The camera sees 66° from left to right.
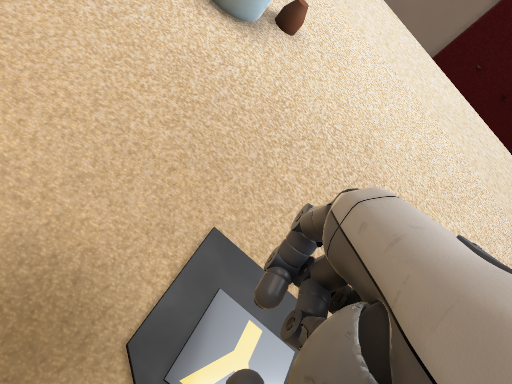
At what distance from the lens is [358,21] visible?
30.26 inches

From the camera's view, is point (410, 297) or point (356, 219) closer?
point (410, 297)

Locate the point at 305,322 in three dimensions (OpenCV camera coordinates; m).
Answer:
(0.020, 0.052, 0.155)

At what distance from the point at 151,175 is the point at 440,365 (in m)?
0.25

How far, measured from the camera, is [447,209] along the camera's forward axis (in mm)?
563

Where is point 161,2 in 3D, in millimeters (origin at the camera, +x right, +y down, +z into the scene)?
(-101, -202, 417)

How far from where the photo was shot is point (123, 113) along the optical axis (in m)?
0.31

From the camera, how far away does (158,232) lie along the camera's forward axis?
273mm

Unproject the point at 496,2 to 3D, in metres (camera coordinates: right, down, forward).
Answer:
(1.107, -0.872, 1.801)

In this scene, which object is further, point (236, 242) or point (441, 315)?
point (236, 242)

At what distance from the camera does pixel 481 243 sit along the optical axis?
1.873 ft

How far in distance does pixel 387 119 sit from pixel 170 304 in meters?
0.48

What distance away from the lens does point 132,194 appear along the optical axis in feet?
0.91

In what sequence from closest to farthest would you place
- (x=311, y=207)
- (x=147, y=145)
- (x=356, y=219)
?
1. (x=356, y=219)
2. (x=311, y=207)
3. (x=147, y=145)

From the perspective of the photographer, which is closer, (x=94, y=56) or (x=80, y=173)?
(x=80, y=173)

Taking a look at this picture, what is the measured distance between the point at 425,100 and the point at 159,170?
629 mm

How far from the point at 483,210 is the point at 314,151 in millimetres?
374

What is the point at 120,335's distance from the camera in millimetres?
225

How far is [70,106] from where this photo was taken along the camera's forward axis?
28.4 centimetres

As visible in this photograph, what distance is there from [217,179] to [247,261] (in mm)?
76

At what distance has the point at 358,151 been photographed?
19.65 inches

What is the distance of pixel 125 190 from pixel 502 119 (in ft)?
6.83

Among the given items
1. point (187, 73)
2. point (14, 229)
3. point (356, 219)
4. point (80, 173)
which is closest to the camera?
point (356, 219)
